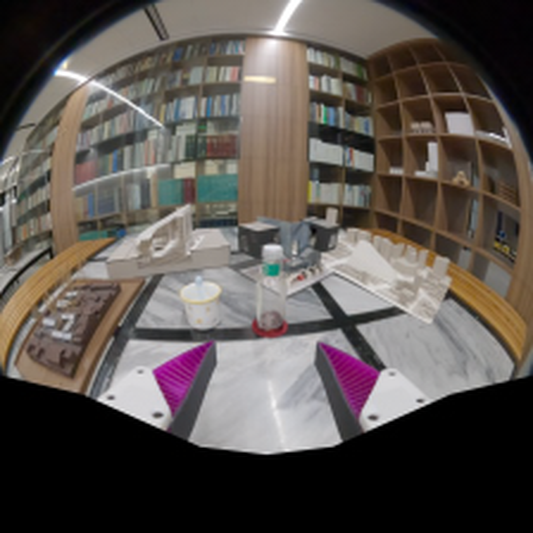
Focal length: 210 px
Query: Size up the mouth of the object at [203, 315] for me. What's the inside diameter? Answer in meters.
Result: Roughly 0.085 m
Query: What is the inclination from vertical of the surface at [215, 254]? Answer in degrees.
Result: Roughly 3°
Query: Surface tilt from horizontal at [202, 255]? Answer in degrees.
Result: Roughly 88°
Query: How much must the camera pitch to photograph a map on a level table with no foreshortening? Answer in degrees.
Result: Roughly 66°
